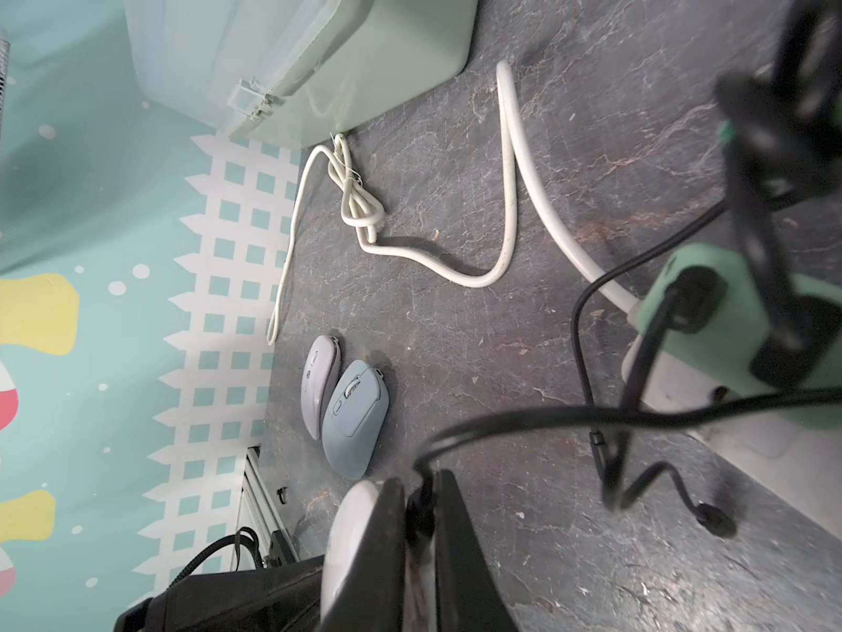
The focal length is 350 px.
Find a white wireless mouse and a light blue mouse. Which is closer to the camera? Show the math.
White wireless mouse: at (321, 372), depth ≈ 38.9 cm
Light blue mouse: at (359, 402), depth ≈ 30.6 cm
Depths: 30.6 < 38.9
Closer to the camera: light blue mouse
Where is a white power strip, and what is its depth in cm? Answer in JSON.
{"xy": [830, 470], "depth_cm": 9.7}
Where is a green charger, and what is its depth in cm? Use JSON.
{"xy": [721, 354], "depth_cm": 7.8}
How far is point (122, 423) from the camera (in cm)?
54.7
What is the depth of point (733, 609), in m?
0.129
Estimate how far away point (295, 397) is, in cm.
49.9
